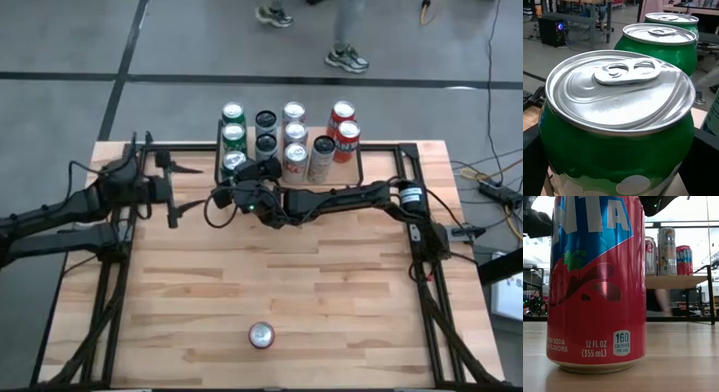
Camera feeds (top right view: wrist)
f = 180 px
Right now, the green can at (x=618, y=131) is 5.5 centimeters from the gripper tips.
